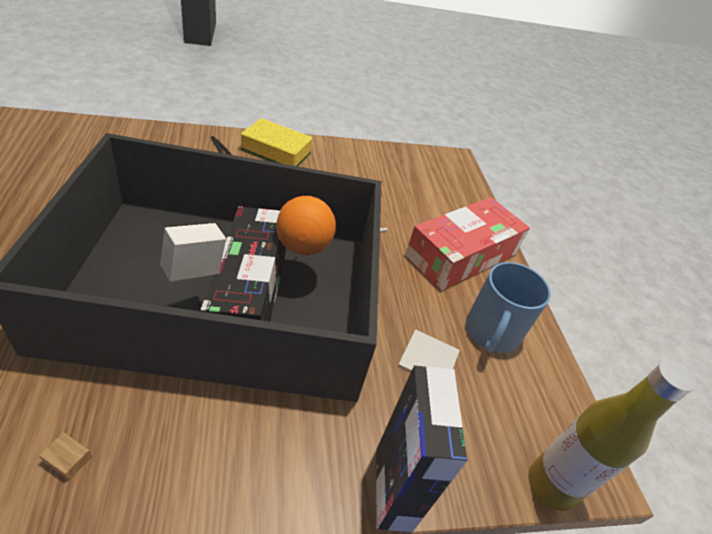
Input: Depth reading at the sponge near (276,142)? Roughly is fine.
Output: 906 mm.
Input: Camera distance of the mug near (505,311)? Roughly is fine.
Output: 634 mm.
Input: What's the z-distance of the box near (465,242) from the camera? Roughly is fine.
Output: 752 mm.
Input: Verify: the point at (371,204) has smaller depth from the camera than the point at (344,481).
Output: No.
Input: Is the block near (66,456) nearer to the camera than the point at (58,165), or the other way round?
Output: The block near (66,456).
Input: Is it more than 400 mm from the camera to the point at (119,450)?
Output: Yes.
